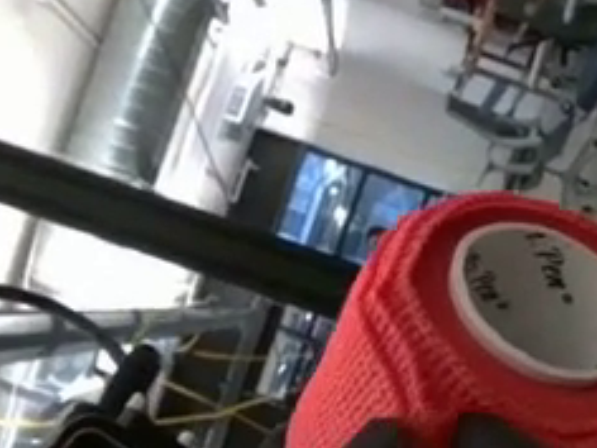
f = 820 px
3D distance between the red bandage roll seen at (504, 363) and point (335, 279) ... 0.4 m
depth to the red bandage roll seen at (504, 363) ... 0.1 m
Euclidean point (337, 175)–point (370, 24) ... 1.0 m
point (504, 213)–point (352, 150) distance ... 5.0 m
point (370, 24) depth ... 5.2 m
